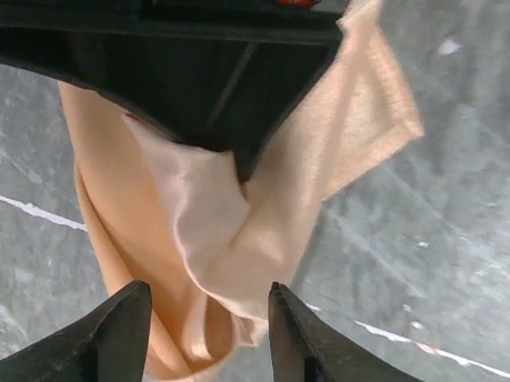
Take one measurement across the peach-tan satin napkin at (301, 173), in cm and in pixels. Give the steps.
Real span ≈ 14.4 cm
Edge pixels: (96, 254), (421, 126)
Span in pixels = √((421 − 96)² + (254 − 126)²) = 349 px
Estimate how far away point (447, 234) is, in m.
0.19
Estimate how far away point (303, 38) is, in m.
0.12
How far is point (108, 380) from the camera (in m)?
0.10
